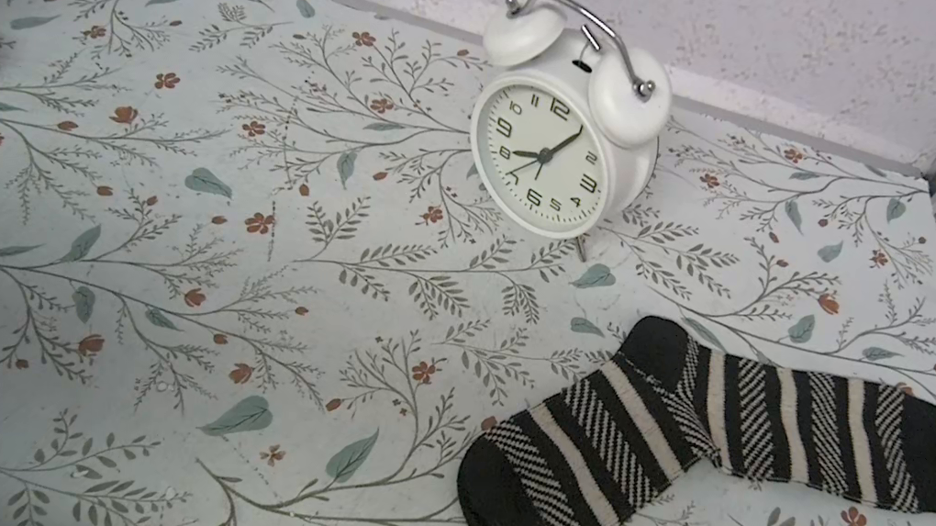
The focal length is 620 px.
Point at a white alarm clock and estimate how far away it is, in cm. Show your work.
Pixel: (575, 109)
Edge pixels: (531, 232), (593, 14)
Size in pixels = sqrt((593 - 531)^2 + (232 - 14)^2) = 227 px
Real size: about 13.1 cm
Depth = focal length * real size / size in pixels = 620 * 13.1 / 227 = 35.8 cm
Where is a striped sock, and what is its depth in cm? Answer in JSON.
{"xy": [575, 461], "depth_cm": 34.0}
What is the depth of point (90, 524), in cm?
28.5
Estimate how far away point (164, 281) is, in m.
0.356
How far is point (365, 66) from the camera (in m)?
0.486
